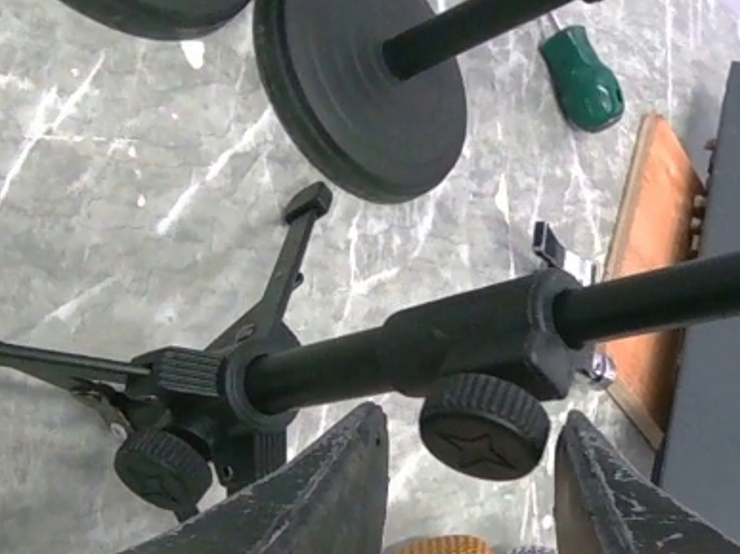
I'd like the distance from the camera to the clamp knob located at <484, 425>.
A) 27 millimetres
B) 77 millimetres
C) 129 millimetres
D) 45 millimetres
C)
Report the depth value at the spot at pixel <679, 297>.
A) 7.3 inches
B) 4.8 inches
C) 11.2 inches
B)
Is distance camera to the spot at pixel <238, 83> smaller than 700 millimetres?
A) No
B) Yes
B)
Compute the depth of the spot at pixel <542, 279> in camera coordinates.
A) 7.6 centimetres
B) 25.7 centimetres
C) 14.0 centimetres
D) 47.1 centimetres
C)
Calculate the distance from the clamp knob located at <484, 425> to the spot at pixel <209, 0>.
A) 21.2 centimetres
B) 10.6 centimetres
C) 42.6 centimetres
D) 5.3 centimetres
A)
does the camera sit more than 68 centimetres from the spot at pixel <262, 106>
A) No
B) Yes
A)
